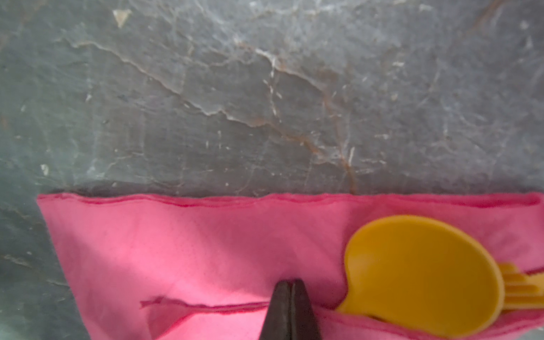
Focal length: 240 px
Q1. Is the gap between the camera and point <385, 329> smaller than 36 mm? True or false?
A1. False.

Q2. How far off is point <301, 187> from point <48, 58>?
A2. As the crow flies, point <48, 58> to point <301, 187> is 98 mm.

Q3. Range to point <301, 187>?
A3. The depth of point <301, 187> is 84 mm.

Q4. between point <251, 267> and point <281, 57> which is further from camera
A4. Comparing point <281, 57> and point <251, 267>, the more distant object is point <251, 267>.

